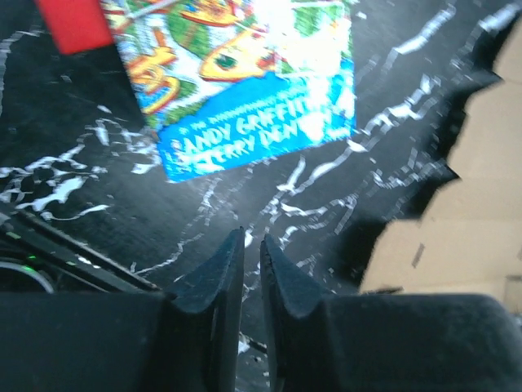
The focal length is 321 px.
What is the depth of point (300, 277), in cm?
9.0
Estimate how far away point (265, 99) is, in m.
0.195
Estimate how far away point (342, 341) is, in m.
0.030
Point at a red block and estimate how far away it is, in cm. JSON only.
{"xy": [74, 20], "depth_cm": 16.1}
